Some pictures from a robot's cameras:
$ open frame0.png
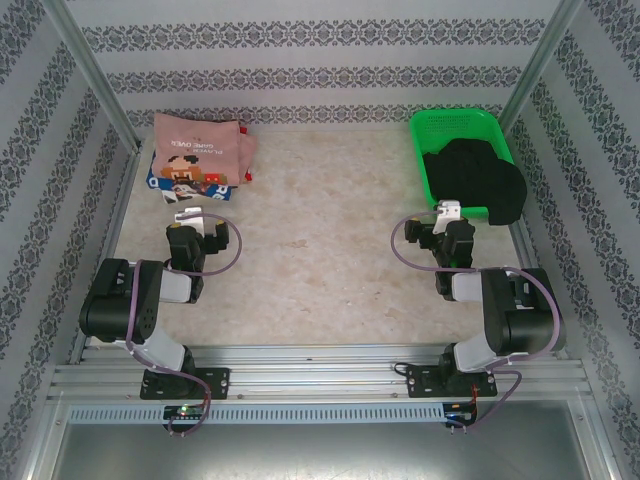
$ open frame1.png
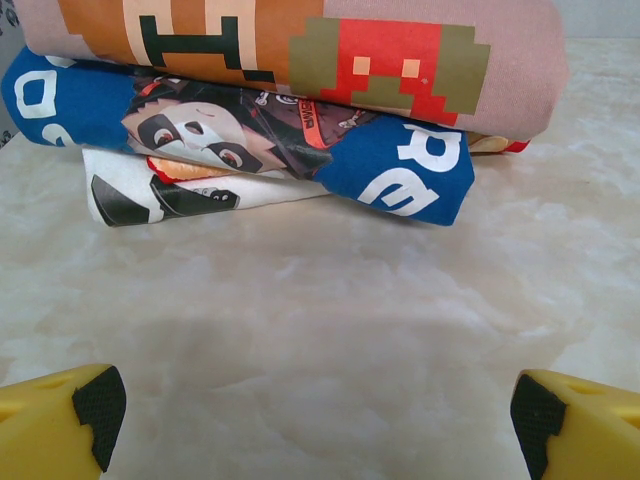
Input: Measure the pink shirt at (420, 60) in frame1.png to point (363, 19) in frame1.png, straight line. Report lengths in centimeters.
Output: About 2.9 cm.
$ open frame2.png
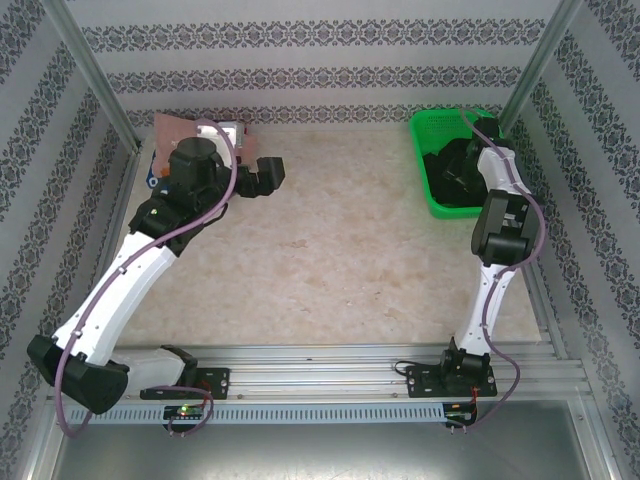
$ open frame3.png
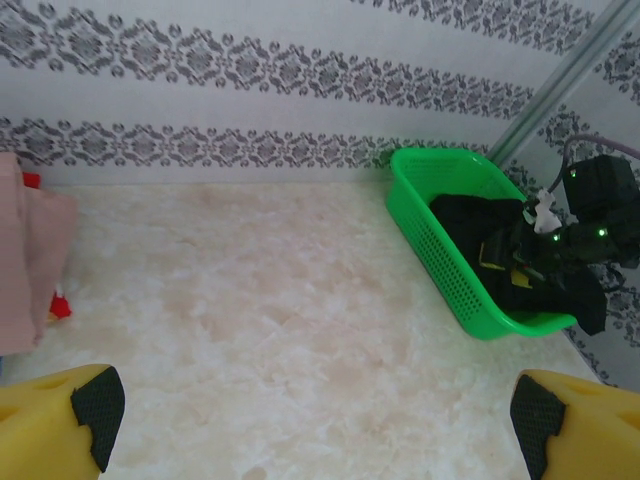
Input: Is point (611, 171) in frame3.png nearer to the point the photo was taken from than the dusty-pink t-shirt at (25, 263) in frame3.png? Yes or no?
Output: No.
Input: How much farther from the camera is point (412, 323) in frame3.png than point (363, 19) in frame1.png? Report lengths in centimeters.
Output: 42.4 cm.
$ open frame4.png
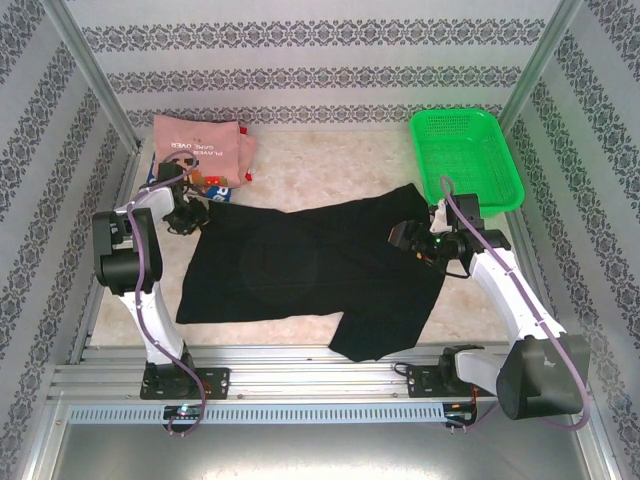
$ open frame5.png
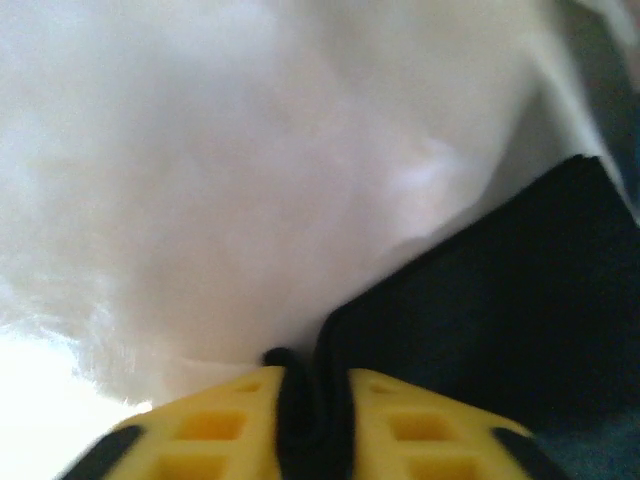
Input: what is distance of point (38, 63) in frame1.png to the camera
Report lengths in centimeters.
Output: About 19.8 cm.
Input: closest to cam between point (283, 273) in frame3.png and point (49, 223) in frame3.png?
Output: Point (49, 223) in frame3.png.
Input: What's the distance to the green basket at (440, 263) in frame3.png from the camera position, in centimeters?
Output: About 61.5 cm.
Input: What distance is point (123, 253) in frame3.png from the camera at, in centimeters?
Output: About 50.1 cm.
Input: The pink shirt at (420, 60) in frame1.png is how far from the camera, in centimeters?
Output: About 16.3 cm.
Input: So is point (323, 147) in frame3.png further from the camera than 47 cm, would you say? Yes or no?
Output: Yes.
